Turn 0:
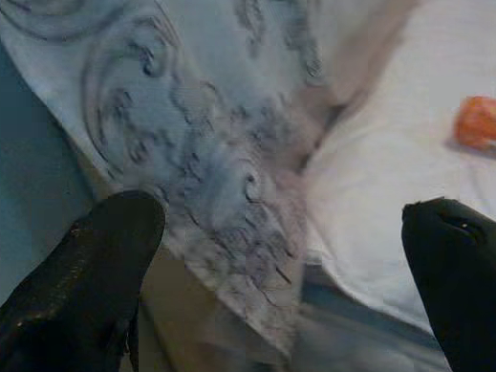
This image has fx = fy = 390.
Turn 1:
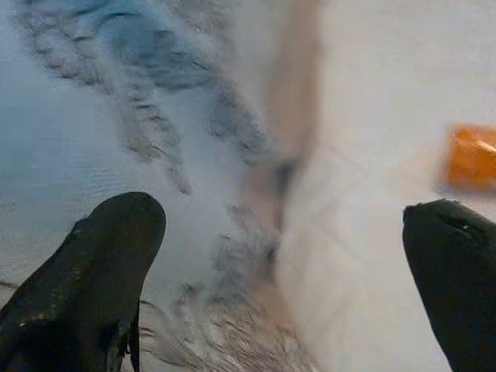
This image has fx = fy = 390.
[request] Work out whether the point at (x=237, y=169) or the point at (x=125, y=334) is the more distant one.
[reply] the point at (x=237, y=169)
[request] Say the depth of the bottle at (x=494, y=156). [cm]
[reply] 33.4 centimeters
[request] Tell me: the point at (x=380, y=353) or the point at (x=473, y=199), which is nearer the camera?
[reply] the point at (x=380, y=353)
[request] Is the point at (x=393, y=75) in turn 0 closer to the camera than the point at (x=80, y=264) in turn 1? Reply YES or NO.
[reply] NO
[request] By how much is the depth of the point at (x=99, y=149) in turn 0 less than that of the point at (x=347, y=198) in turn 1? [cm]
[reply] 19.0 centimeters
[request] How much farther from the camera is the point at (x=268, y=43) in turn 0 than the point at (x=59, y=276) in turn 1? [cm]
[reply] 32.5 centimeters
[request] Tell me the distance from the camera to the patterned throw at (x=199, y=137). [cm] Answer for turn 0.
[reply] 28.0 centimeters
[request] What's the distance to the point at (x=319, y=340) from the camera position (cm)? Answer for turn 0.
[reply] 43.2 centimeters
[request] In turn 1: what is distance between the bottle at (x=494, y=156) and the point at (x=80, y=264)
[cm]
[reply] 36.0 centimeters
